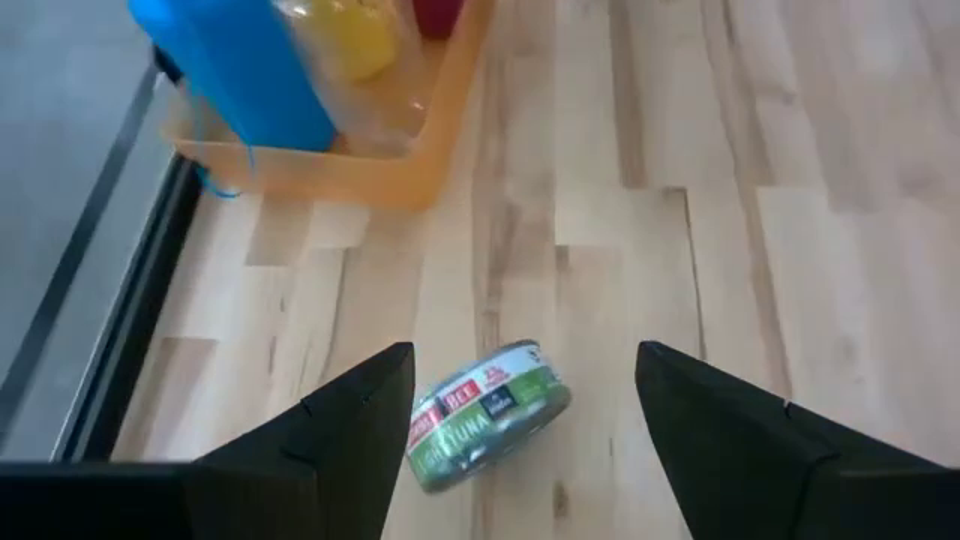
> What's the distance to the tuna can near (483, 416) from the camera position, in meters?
Roughly 0.203 m
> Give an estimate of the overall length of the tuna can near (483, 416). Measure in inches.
Roughly 3.0 in
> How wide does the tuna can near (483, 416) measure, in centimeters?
Roughly 4.1 cm
